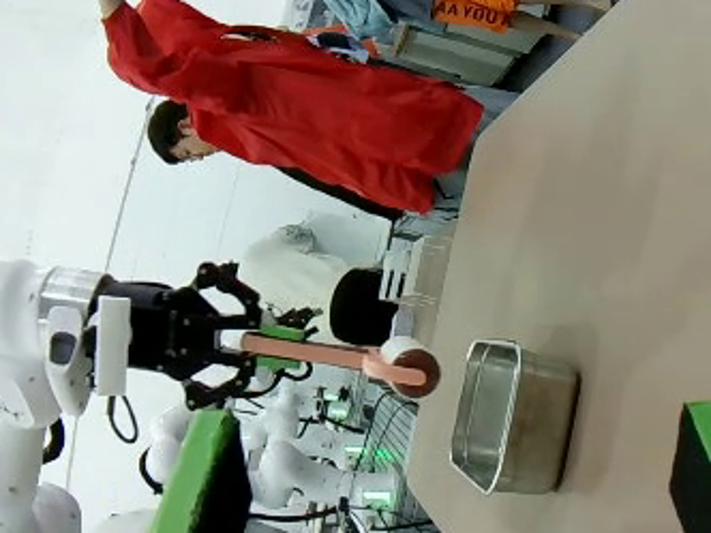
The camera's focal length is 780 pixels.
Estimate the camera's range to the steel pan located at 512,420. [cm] Approximately 57.5 cm.
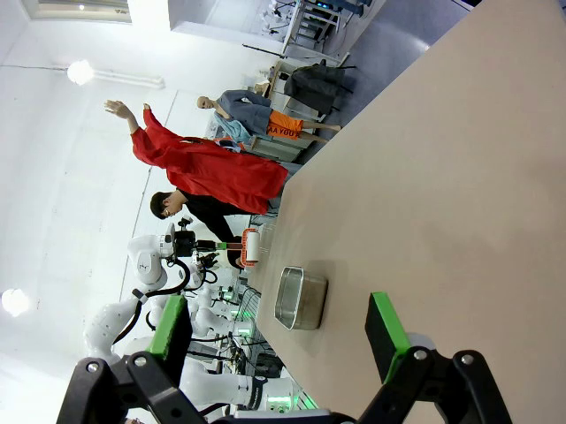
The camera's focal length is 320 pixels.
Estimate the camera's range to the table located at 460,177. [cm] Approximately 31.3 cm.
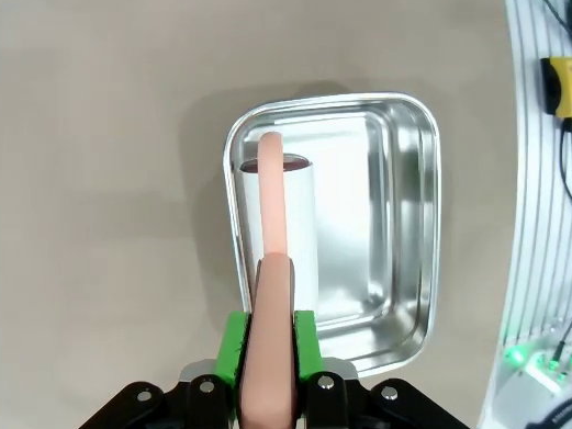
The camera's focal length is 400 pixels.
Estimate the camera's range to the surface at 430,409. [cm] Approximately 9.1 cm.
